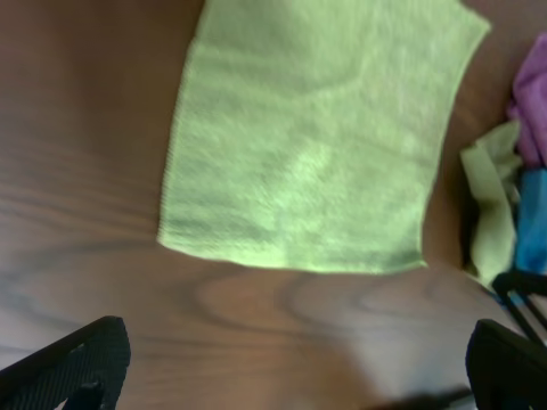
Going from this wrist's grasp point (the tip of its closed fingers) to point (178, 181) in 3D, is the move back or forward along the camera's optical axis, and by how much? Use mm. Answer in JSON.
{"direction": "forward", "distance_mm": 168}

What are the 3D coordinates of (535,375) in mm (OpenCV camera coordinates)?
(49, 32, 66)

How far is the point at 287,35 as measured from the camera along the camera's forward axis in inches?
11.28

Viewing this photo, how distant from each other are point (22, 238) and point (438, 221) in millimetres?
418

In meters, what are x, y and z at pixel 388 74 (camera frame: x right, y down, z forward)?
(0.111, -0.127, 0.353)

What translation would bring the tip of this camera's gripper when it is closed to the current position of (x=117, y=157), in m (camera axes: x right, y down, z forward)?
(-0.102, -0.064, 0.144)

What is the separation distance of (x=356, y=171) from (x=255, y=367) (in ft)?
0.671

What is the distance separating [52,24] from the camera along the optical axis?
20.7cm

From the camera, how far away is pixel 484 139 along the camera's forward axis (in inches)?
18.21

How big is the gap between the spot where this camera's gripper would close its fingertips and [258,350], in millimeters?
257

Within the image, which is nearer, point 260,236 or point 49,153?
point 49,153

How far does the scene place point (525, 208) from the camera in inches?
19.37

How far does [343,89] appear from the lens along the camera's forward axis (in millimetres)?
328

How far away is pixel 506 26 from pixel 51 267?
0.550m

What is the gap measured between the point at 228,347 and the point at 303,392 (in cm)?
11.7

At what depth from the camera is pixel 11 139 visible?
0.683 feet

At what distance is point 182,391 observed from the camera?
298 mm

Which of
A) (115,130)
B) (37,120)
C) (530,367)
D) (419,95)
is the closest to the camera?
(530,367)

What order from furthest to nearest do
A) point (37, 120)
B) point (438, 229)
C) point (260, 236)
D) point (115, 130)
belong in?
point (438, 229), point (260, 236), point (115, 130), point (37, 120)

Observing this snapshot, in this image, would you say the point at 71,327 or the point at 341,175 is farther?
the point at 341,175

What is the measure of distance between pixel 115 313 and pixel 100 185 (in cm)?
8.9

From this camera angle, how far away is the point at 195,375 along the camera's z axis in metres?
0.302

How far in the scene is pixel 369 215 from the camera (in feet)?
1.242

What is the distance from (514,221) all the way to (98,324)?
562mm

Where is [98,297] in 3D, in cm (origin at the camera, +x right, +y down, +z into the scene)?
(-11.5, 6.1, 24.9)

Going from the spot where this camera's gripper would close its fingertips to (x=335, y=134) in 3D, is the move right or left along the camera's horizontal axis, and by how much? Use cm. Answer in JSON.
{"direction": "right", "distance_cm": 5.2}

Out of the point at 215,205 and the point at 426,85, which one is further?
the point at 426,85
